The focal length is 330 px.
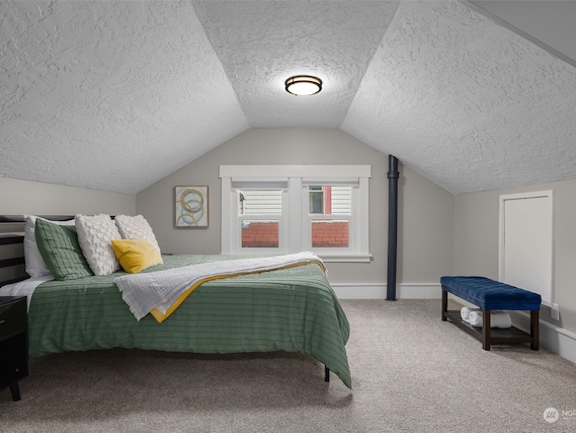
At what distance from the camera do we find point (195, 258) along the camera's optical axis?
11.6ft

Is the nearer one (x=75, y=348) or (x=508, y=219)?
(x=75, y=348)

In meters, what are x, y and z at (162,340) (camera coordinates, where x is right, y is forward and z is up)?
(-0.78, 2.08, -0.77)

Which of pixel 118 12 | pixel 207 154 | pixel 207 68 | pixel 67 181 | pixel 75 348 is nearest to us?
pixel 118 12

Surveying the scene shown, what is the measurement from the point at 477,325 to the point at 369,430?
67.2 inches

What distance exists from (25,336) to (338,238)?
337cm

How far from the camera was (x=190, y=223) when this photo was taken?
14.2ft

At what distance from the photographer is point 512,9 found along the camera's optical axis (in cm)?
152

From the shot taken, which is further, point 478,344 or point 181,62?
point 478,344

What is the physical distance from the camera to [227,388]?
210 cm

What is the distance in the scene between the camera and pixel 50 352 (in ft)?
6.86

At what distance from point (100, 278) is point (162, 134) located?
4.85 ft

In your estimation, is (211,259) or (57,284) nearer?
(57,284)

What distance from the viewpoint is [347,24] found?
6.83ft

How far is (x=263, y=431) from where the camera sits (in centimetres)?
170

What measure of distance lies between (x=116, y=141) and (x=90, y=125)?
1.37ft

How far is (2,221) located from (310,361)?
235 cm

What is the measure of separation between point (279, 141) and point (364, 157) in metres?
1.12

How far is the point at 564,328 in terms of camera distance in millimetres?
2531

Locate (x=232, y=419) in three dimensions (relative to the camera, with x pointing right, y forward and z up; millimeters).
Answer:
(-299, 1801, -1093)

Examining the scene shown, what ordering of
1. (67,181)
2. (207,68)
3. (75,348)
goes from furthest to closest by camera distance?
(67,181)
(207,68)
(75,348)

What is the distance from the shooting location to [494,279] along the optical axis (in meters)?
3.48

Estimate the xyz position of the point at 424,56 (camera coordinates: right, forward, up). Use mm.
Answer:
(886, 2135, 1035)
